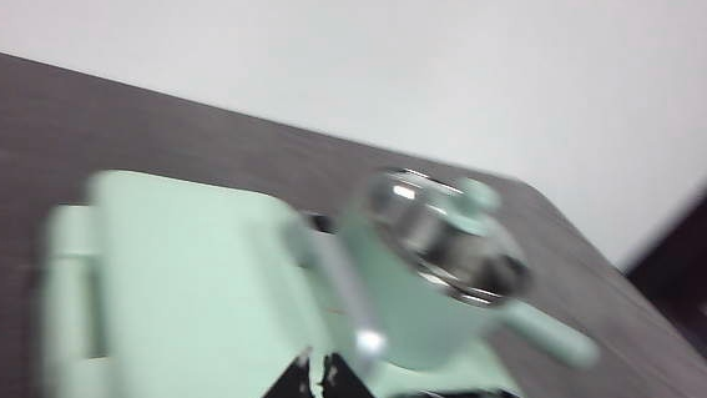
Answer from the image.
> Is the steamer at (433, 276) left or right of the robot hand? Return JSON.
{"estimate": "right"}
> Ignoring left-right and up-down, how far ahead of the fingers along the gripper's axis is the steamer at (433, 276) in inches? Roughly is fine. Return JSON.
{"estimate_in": 10}
